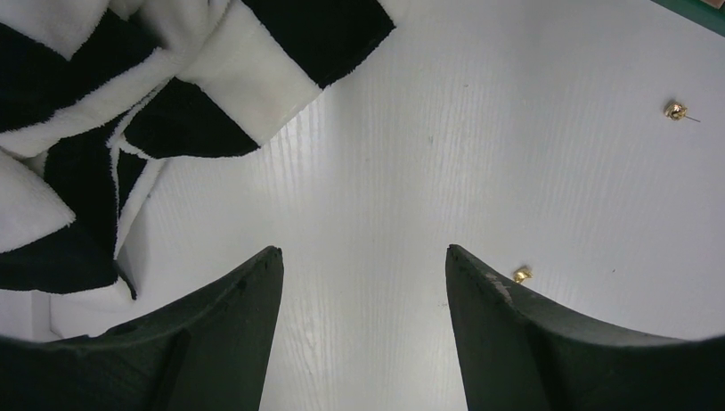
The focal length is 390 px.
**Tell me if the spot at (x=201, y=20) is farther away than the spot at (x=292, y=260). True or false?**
False.

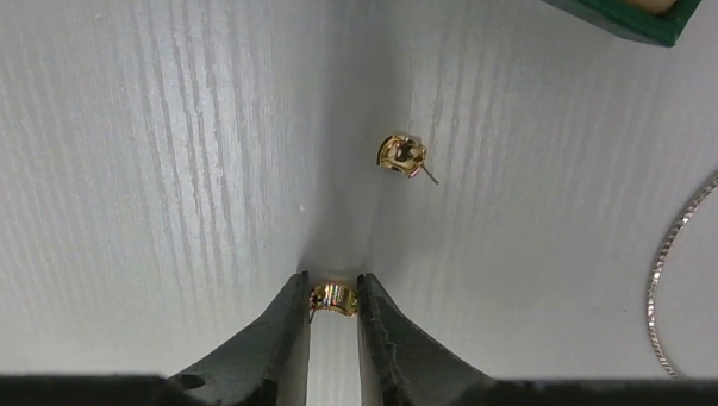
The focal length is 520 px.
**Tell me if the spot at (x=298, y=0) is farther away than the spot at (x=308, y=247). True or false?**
False.

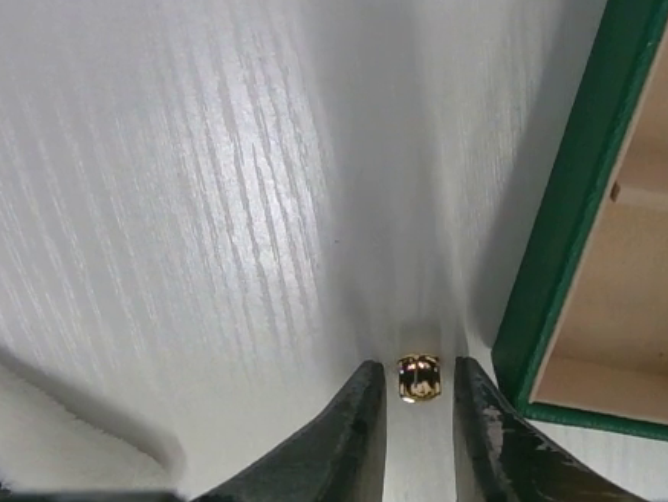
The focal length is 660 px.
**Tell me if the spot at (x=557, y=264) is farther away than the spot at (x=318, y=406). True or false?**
False.

